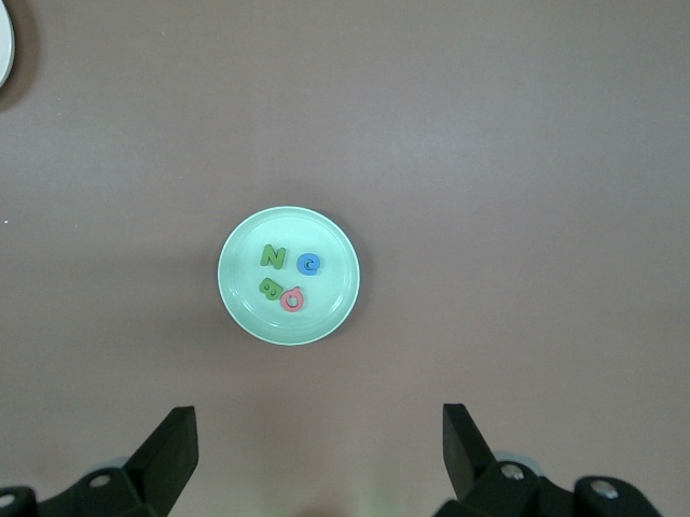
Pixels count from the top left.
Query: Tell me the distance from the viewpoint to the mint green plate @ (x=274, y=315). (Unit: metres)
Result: 0.61 metres
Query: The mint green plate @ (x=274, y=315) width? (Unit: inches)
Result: 8 inches
